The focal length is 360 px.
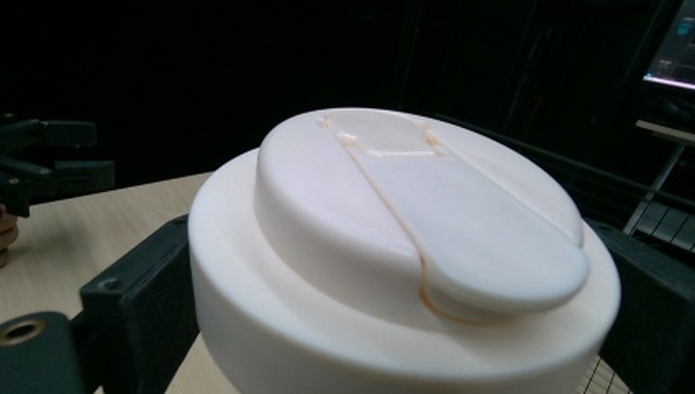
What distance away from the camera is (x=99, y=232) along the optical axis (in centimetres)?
39.0

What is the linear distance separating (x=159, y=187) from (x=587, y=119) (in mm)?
1531

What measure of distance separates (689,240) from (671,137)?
2.166ft

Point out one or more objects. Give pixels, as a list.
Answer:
- lid (410, 214)

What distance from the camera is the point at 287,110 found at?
133.5 centimetres

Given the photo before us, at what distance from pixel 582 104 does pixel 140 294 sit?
1698 millimetres

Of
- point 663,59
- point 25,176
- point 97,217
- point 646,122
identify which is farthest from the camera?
point 663,59

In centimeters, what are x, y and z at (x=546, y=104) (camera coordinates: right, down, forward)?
(88.8, -41.2, 157.7)

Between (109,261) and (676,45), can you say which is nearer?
(109,261)

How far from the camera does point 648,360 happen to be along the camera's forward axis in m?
0.07

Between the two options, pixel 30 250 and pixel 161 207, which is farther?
pixel 161 207

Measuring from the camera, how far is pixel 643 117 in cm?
121.2

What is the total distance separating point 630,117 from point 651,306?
5.559ft

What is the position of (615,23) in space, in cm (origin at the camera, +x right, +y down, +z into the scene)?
(96.2, -61.9, 126.7)

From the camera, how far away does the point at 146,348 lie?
0.06 meters

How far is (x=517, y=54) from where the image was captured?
139.2cm

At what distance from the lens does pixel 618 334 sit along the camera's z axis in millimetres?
73

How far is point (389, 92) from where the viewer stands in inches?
63.19
